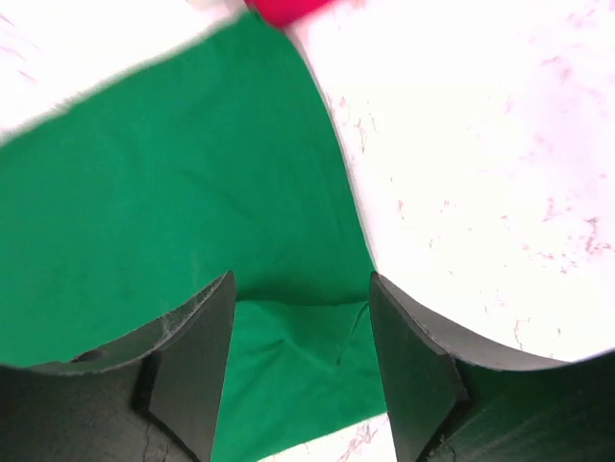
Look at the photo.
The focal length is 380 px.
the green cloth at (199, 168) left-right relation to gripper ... left
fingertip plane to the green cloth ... 0.15 m
